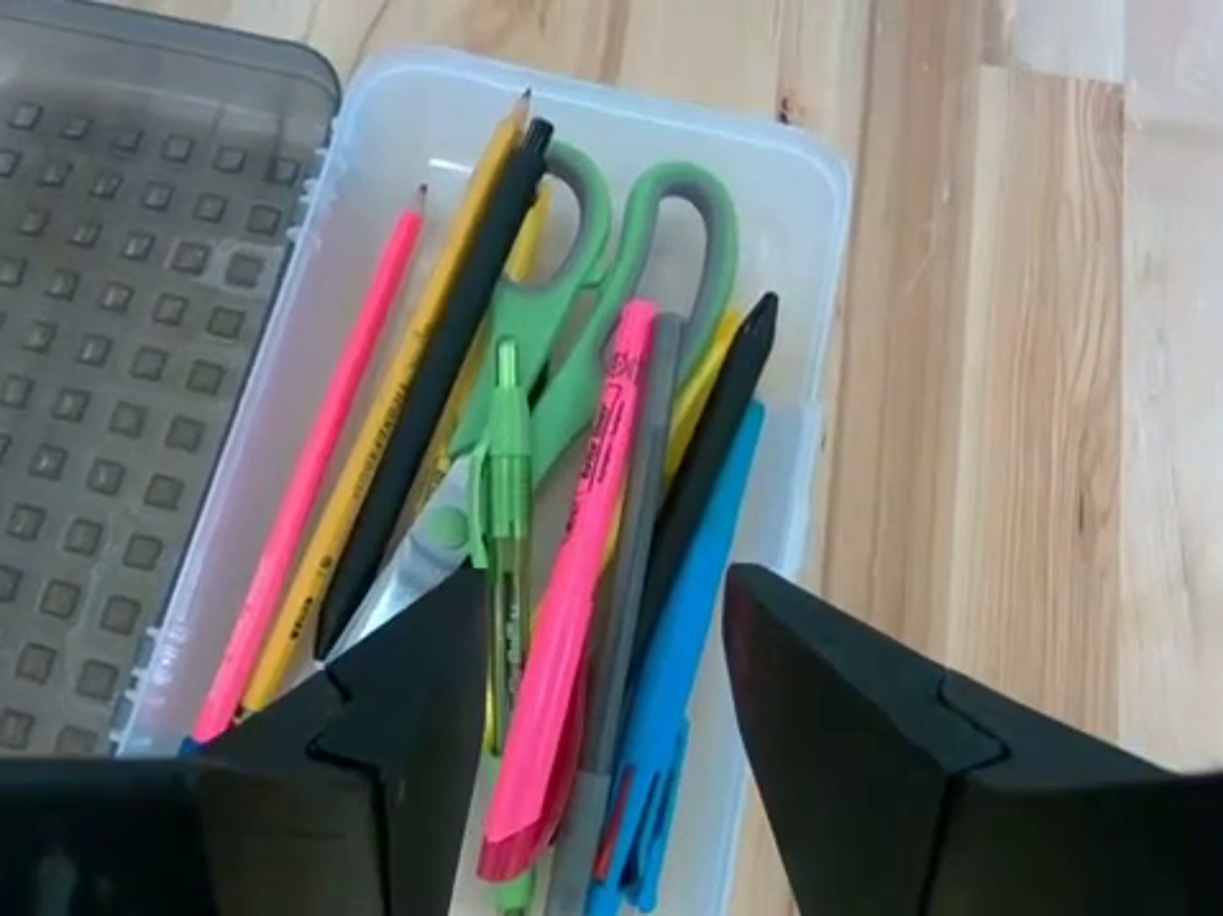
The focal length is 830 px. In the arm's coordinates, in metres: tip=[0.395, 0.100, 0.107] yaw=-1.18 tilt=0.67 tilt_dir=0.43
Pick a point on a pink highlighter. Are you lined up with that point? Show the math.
Pink highlighter: at (543, 735)
Where the gripper would land if it went straight down: (591, 663)
Offset right in the picture ≈ -0.011 m
Offset up in the picture ≈ -0.016 m
Picture right, in the arm's axes = (cos(yaw), sin(yaw)) = (cos(-1.18), sin(-1.18)) = (0.381, -0.925)
Picture up, in the arm's axes = (-sin(yaw), cos(yaw)) = (0.925, 0.381)
Move = offset right · picture right + offset up · picture up = -0.011 · (0.381, -0.925) + (-0.016) · (0.925, 0.381) = (-0.019, 0.004) m
Target = tip + move = (0.395, 0.100) + (-0.019, 0.004) = (0.376, 0.104) m
Distance to move = √((-0.019)² + 0.004²) = 0.019 m
Lined up (within 0.02 m)? 0.019 < 0.02, so yes
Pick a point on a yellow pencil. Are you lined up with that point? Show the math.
Yellow pencil: at (315, 566)
Where the gripper would land if it went straight down: (591, 663)
Offset right in the picture ≈ -0.068 m
Offset up in the picture ≈ 0.025 m
Picture right, in the arm's axes = (cos(yaw), sin(yaw)) = (cos(-1.18), sin(-1.18)) = (0.381, -0.925)
Picture up, in the arm's axes = (-sin(yaw), cos(yaw)) = (0.925, 0.381)
Move = offset right · picture right + offset up · picture up = -0.068 · (0.381, -0.925) + 0.025 · (0.925, 0.381) = (-0.003, 0.072) m
Target = tip + move = (0.395, 0.100) + (-0.003, 0.072) = (0.392, 0.172) m
Distance to move = √((-0.003)² + 0.072²) = 0.072 m
Lined up (within 0.02 m)? 0.072 ≥ 0.02, so no
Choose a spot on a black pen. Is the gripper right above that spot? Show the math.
Black pen: at (525, 165)
Where the gripper would land if it went straight down: (591, 663)
Offset right in the picture ≈ -0.015 m
Offset up in the picture ≈ 0.123 m
Picture right, in the arm's axes = (cos(yaw), sin(yaw)) = (cos(-1.18), sin(-1.18)) = (0.381, -0.925)
Picture up, in the arm's axes = (-sin(yaw), cos(yaw)) = (0.925, 0.381)
Move = offset right · picture right + offset up · picture up = -0.015 · (0.381, -0.925) + 0.123 · (0.925, 0.381) = (0.108, 0.061) m
Target = tip + move = (0.395, 0.100) + (0.108, 0.061) = (0.503, 0.161) m
Distance to move = √(0.108² + 0.061²) = 0.124 m
Lined up (within 0.02 m)? 0.124 ≥ 0.02, so no
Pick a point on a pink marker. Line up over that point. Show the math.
Pink marker: at (254, 623)
Where the gripper would land if it went straight down: (591, 663)
Offset right in the picture ≈ -0.081 m
Offset up in the picture ≈ 0.010 m
Picture right, in the arm's axes = (cos(yaw), sin(yaw)) = (cos(-1.18), sin(-1.18)) = (0.381, -0.925)
Picture up, in the arm's axes = (-sin(yaw), cos(yaw)) = (0.925, 0.381)
Move = offset right · picture right + offset up · picture up = -0.081 · (0.381, -0.925) + 0.010 · (0.925, 0.381) = (-0.022, 0.079) m
Target = tip + move = (0.395, 0.100) + (-0.022, 0.079) = (0.373, 0.179) m
Distance to move = √((-0.022)² + 0.079²) = 0.082 m
Already lined up (within 0.02 m)? 0.082 ≥ 0.02, so no
